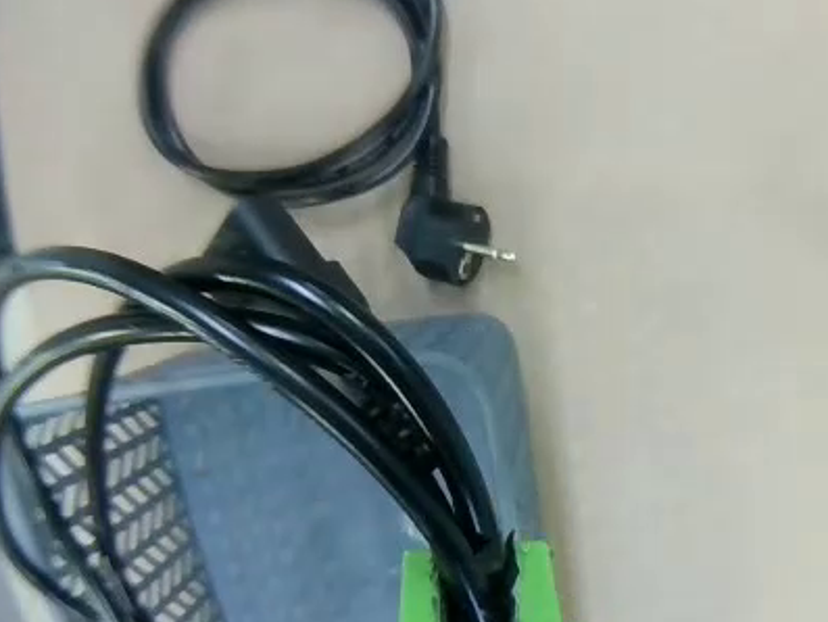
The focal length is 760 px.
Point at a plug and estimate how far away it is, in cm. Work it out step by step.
Position in the image: (443, 232)
Edges: (413, 178), (473, 279)
Apparent size = √((473 - 413)² + (279 - 178)²) = 117 px
Actual size ≈ 5.4 cm
Depth = focal length × actual size / apparent size = 760 × 5.4 / 117 = 35.1 cm
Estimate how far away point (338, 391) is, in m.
0.12
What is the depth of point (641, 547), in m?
0.39
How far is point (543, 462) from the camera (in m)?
0.38
